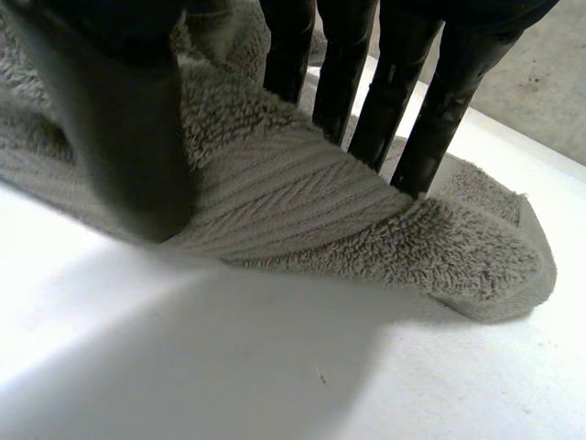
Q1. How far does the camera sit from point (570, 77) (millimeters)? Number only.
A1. 537

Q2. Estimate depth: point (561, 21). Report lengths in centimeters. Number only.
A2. 52.4

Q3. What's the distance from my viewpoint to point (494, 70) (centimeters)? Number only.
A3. 58.8

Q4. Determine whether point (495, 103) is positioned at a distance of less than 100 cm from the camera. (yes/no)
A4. Yes

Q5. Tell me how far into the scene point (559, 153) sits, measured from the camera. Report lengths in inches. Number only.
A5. 22.5

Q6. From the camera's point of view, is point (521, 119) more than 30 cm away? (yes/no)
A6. Yes

